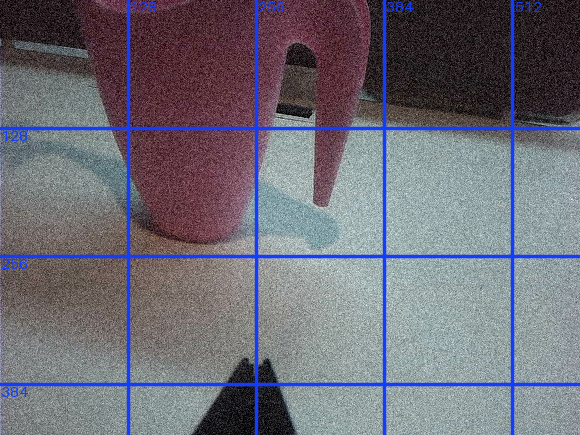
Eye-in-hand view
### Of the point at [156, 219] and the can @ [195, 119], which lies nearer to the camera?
can @ [195, 119]

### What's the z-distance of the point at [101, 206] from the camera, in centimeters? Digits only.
39.8

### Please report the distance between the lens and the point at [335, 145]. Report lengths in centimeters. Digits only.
29.8

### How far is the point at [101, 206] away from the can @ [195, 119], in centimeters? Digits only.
18.6

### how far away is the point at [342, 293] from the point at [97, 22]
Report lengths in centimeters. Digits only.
24.2

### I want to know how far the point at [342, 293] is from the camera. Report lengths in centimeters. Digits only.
32.2

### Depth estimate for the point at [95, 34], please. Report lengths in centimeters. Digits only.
24.0

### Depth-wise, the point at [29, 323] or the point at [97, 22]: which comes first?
point at [97, 22]

